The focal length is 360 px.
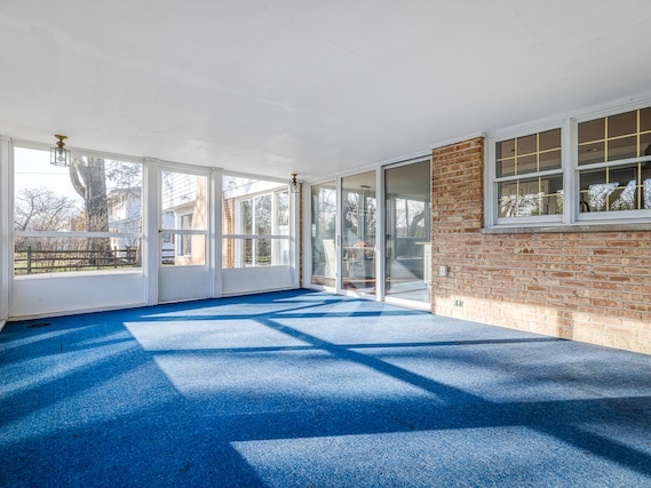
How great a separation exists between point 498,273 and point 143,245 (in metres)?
5.46

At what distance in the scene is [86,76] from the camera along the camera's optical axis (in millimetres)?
3156

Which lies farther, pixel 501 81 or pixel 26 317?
pixel 26 317

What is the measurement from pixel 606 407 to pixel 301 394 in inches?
80.7

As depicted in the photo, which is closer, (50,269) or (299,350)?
(299,350)

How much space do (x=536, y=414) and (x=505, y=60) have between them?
103 inches

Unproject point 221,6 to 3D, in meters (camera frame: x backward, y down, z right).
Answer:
(-2.22, -1.47, -0.64)

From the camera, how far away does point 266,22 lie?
93.5 inches

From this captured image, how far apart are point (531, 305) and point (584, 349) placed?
0.76m

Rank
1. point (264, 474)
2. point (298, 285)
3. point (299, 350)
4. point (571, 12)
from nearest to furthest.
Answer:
point (264, 474)
point (571, 12)
point (299, 350)
point (298, 285)

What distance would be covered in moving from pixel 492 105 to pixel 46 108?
478cm

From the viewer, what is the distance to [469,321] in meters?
4.74

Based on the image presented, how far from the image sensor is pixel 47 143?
17.1 feet

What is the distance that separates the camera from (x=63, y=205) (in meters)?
5.36

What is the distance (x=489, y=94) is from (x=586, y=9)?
50.0 inches

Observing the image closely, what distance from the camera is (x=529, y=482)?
5.25 feet

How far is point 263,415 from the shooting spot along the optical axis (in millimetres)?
2248

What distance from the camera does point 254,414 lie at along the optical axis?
89.0 inches

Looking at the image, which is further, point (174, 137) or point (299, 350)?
point (174, 137)

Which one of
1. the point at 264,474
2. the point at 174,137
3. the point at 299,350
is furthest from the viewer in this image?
the point at 174,137

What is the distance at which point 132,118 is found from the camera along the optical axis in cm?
418

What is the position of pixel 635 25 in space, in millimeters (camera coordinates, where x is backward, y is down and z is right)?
(-2340, -1472, 2090)

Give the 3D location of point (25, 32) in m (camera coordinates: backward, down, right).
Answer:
(-2.53, -1.47, -2.08)
